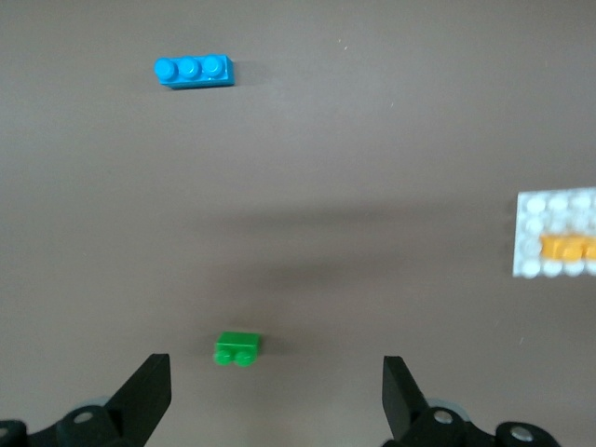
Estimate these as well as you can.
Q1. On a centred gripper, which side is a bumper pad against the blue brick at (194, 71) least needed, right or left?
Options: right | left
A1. right

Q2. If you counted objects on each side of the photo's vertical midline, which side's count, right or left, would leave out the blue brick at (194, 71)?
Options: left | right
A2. right

